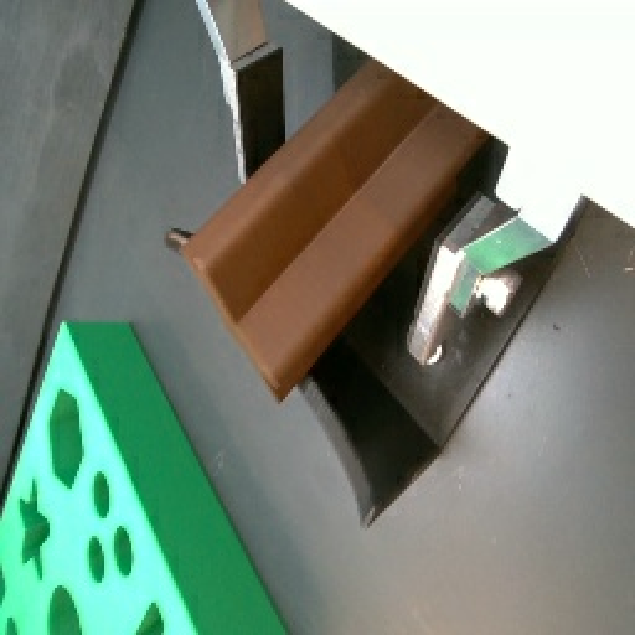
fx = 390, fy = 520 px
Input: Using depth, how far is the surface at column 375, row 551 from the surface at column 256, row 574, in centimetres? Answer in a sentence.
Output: The surface at column 375, row 551 and the surface at column 256, row 574 sit about 8.2 cm from each other.
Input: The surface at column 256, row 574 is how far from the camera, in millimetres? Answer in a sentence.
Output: Relative to the camera, the surface at column 256, row 574 sits at a depth of 233 mm.
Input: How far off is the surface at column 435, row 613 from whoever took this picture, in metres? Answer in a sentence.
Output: The estimated depth of the surface at column 435, row 613 from the camera is 0.175 m.
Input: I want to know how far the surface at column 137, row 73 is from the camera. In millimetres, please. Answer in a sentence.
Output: Measured from the camera, the surface at column 137, row 73 is 309 mm away.
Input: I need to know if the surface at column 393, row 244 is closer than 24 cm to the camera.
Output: Yes
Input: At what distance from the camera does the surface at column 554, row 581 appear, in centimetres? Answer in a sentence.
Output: The camera sees the surface at column 554, row 581 at a depth of 15.0 cm.
